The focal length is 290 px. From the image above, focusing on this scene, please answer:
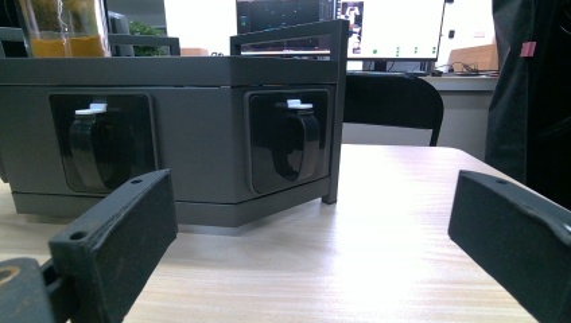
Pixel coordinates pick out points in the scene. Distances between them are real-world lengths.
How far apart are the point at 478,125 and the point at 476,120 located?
0.031m

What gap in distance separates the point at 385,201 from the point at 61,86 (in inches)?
10.07

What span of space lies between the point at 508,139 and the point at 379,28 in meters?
0.938

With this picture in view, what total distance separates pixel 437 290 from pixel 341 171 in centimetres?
19.4

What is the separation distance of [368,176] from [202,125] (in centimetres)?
20.5

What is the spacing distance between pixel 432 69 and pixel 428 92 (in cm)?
115.3

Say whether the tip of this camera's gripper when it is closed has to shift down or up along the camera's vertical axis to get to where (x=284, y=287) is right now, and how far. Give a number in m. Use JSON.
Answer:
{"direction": "down", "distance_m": 0.059}

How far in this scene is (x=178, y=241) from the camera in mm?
192

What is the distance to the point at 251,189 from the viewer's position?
7.31 inches

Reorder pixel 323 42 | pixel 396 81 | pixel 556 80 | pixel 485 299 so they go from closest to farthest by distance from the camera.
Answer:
pixel 485 299, pixel 323 42, pixel 396 81, pixel 556 80

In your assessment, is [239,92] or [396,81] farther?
[396,81]

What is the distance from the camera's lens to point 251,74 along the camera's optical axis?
17.1 centimetres

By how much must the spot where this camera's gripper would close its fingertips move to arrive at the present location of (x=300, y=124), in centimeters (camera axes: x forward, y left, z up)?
(6.6, -0.1, 2.9)

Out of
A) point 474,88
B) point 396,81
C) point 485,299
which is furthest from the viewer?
point 474,88

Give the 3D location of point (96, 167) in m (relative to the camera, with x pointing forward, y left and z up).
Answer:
(0.166, 0.107, -0.003)

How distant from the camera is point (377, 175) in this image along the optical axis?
32.5 cm

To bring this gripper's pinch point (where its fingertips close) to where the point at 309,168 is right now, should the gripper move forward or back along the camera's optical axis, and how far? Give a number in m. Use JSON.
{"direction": "forward", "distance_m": 0.080}

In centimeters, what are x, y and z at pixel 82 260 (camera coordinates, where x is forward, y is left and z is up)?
(5.6, 3.9, -1.9)

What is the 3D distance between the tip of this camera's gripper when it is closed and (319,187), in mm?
124

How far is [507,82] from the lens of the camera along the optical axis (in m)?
1.173

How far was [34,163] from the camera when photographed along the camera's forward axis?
0.666ft

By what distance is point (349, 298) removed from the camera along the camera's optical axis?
0.478ft

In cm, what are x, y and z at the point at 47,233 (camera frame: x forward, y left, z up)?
(20.1, 16.4, -5.0)

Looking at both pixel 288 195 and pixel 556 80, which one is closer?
pixel 288 195

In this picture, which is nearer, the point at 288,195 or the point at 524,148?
the point at 288,195

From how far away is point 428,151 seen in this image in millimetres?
429

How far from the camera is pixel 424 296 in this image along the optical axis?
147mm
